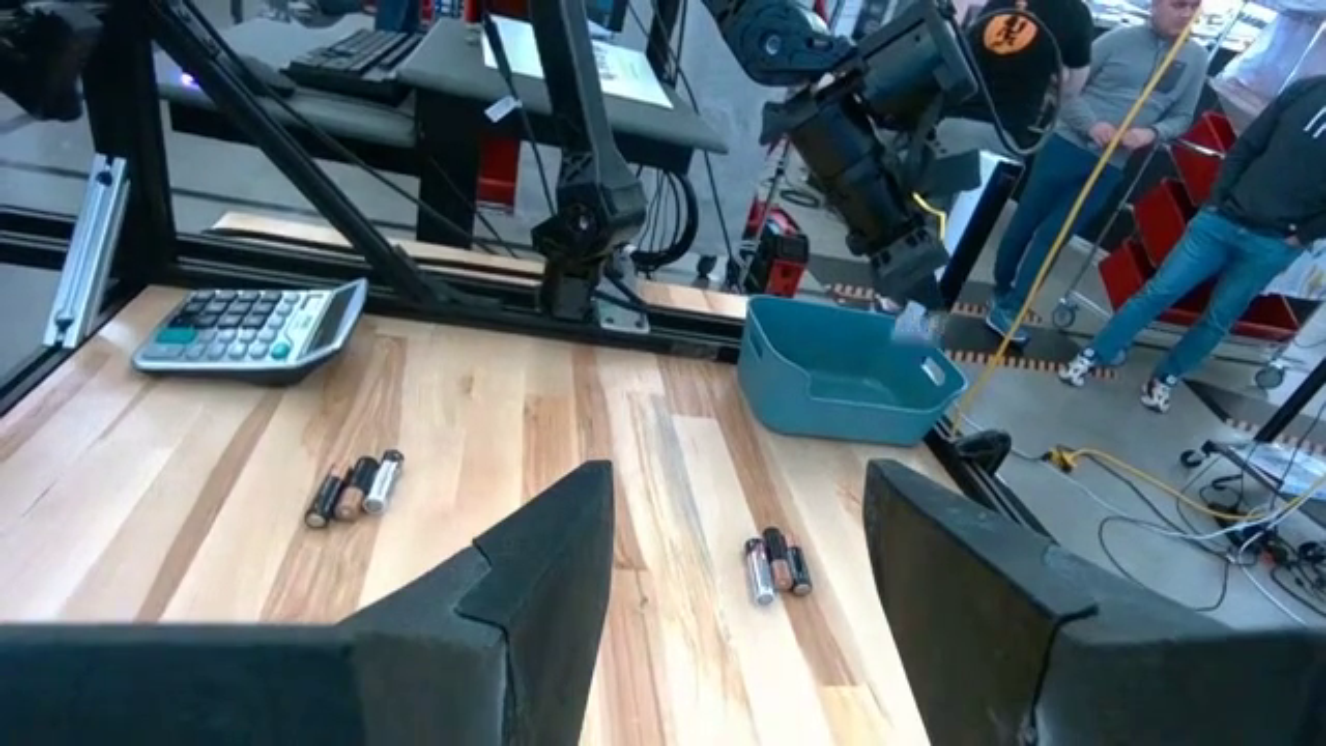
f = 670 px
which direction does the blue bin located at (840,382) need to be dragged to reach the dark battery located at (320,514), right or left?
Answer:
left
Look at the dark battery. Is the blue bin located at (840,382) closer to the camera than that, or farther?
Answer:
farther
Looking at the frame, which way is the dark battery from the blue bin located at (840,382), up or down?
Answer:
down
Does the blue bin located at (840,382) exceed the width that fits between gripper fingers opened to 490 millimeters? (Y/N)
Answer:
N.
